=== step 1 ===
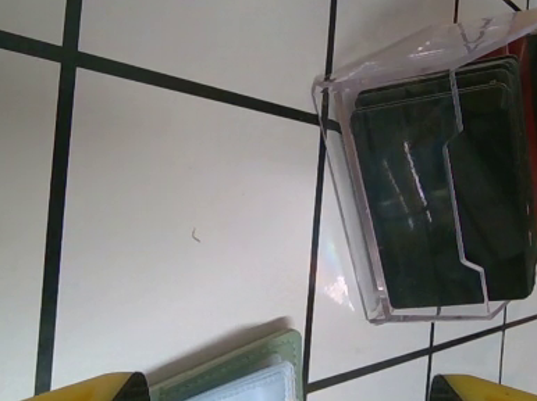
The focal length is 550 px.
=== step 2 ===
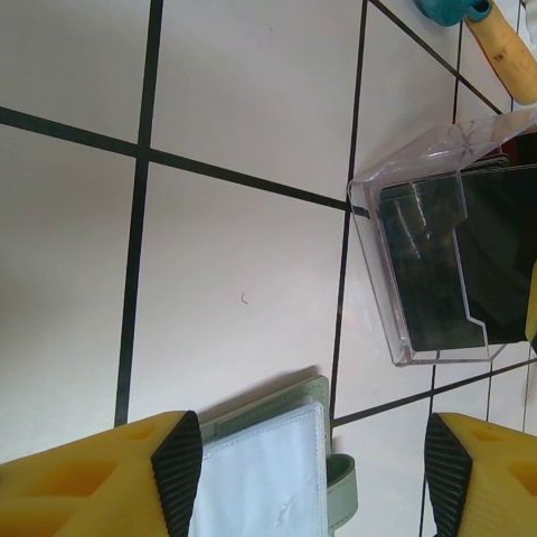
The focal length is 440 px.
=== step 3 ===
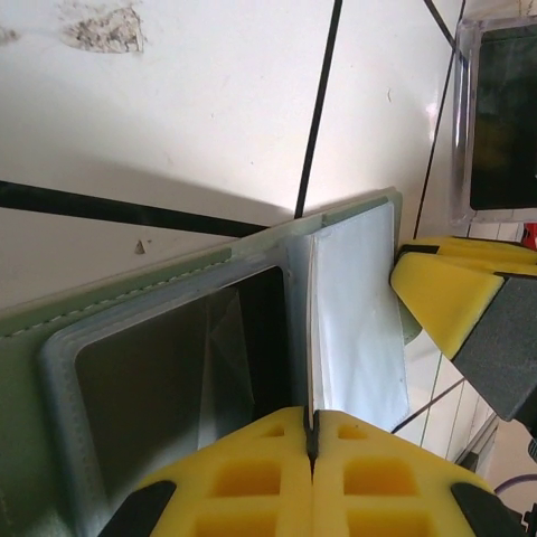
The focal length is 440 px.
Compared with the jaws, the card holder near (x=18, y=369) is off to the left.
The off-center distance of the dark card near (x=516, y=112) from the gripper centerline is 10.2 centimetres to the right.
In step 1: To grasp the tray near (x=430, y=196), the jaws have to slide right.
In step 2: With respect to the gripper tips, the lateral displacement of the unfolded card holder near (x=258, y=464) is 1.9 centimetres to the left.
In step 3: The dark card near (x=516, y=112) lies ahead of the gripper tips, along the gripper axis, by 16.2 centimetres.
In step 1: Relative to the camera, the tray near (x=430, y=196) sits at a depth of 21.0 centimetres.
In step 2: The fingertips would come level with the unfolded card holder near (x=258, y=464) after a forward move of 4.0 centimetres.
